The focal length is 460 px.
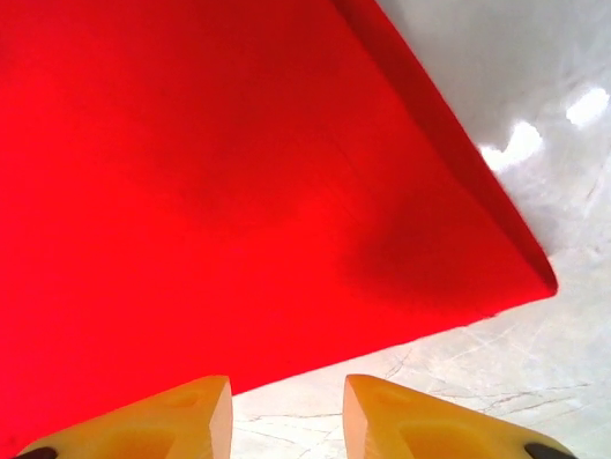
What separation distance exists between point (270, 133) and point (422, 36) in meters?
0.03

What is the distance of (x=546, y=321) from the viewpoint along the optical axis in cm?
11.4

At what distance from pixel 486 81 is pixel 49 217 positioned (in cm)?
11.2

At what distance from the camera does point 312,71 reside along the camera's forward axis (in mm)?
86

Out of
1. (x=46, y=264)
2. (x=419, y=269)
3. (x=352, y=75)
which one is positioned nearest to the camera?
(x=352, y=75)

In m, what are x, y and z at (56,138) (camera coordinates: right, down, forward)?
(-0.059, -0.022, 0.104)

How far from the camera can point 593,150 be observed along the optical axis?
3.46 inches

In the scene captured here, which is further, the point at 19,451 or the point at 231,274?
the point at 19,451

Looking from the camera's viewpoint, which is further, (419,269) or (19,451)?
(19,451)

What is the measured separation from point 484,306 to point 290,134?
63 millimetres

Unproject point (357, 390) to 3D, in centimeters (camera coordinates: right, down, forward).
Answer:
(0.9, 2.9, 8.1)

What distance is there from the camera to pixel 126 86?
0.308ft

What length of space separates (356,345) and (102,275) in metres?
0.08

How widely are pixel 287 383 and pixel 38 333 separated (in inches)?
3.51

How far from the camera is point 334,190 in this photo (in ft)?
0.33

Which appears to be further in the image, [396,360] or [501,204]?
[396,360]

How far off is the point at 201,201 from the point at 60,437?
58mm

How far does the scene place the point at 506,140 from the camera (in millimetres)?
89

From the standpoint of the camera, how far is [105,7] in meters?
0.09

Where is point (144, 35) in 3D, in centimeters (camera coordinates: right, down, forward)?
(-3.2, -3.8, 8.7)

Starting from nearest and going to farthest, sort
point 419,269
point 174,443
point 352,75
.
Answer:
point 174,443
point 352,75
point 419,269

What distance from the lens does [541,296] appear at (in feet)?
0.36

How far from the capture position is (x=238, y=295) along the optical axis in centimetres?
12.4
